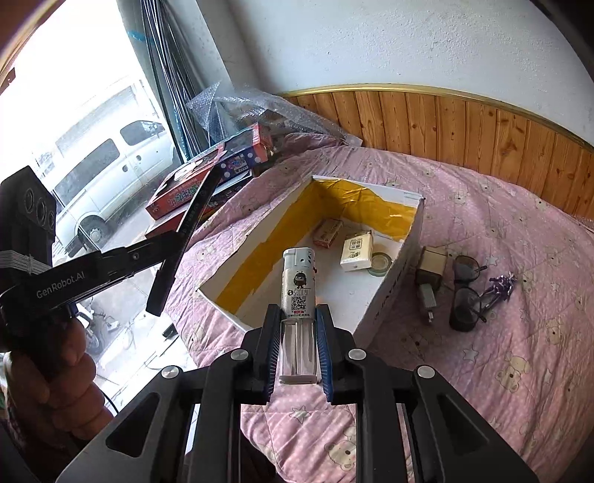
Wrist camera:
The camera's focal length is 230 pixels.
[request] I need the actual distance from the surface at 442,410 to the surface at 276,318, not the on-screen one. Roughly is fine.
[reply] It's about 8 cm.
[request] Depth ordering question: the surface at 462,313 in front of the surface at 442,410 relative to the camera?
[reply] no
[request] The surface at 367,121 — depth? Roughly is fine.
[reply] It's about 65 cm away.
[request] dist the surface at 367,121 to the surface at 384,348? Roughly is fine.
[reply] 69 cm or so.
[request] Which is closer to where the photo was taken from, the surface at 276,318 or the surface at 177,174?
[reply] The surface at 276,318 is closer to the camera.
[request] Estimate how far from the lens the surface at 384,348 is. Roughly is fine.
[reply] That's 29 cm.
